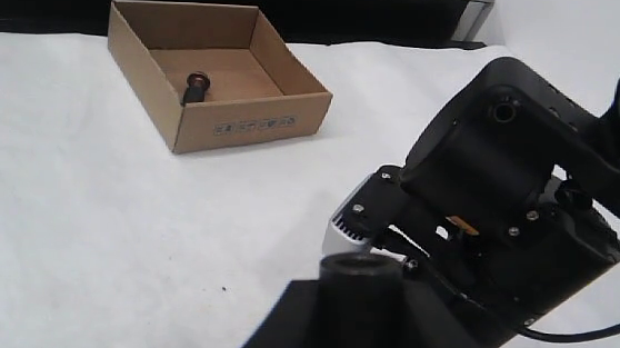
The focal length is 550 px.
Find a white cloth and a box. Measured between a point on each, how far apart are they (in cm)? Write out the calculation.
White cloth: at (147, 257), depth ≈ 36.3 cm
Box: at (240, 113), depth ≈ 45.3 cm
Difference in the image plane ≈ 11.3 cm
Depth difference = 45.3 − 36.3 = 9.0 cm
Total distance = √(difference in the image plane² + depth difference²) = √(11.3² + 9.0²) = 14.4 cm
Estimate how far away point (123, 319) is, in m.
0.326
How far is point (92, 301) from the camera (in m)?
0.327
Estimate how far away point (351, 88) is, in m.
0.632
